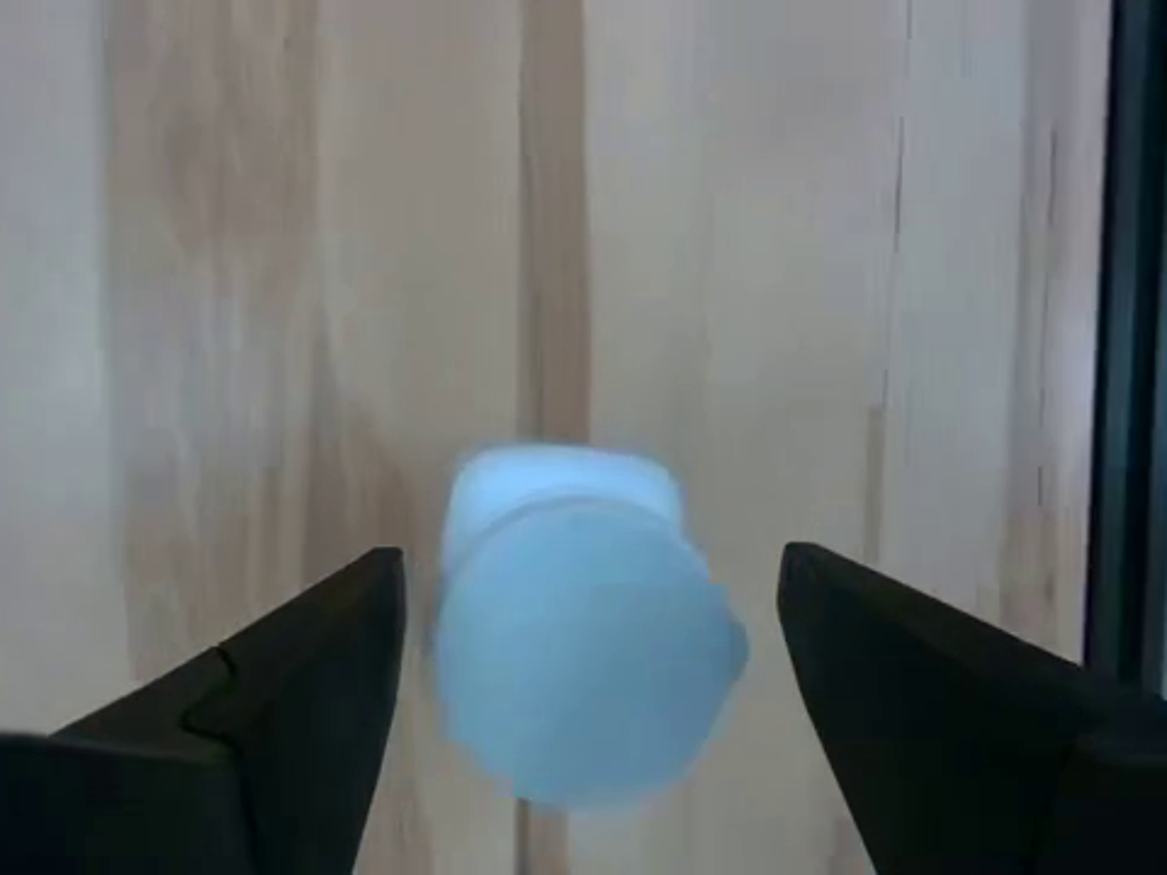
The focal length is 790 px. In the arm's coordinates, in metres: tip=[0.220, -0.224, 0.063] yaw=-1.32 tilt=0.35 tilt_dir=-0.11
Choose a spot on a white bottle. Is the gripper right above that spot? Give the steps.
White bottle: pixel (592, 635)
Going straight down, the gripper lands at: (593, 582)
Gap right in the image ≈ -0.004 m
Gap up in the image ≈ -0.002 m
Image right, in the arm's axes = (cos(yaw), sin(yaw)) = (cos(-1.32), sin(-1.32)) = (0.248, -0.969)
Image up, in the arm's axes = (-sin(yaw), cos(yaw)) = (0.969, 0.248)
Move = gap right × image right + gap up × image up = -0.004 × (0.248, -0.969) + (-0.002) × (0.969, 0.248) = (-0.003, 0.003) m
New position = tip + move = (0.220, -0.224) + (-0.003, 0.003) = (0.217, -0.221) m
Length of the move = √((-0.003)² + 0.003²) = 0.004 m
Lined up (within 0.02 m)? 0.004 < 0.02, so yes
